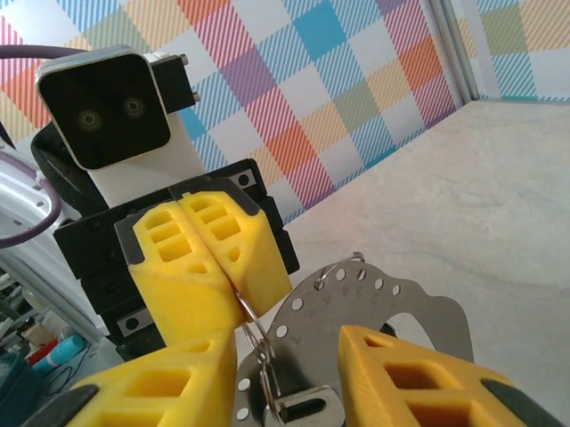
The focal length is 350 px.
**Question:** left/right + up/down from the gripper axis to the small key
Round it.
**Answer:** Correction is 1 centimeter to the right and 3 centimeters down.

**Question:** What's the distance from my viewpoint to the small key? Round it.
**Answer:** Approximately 11 centimeters.

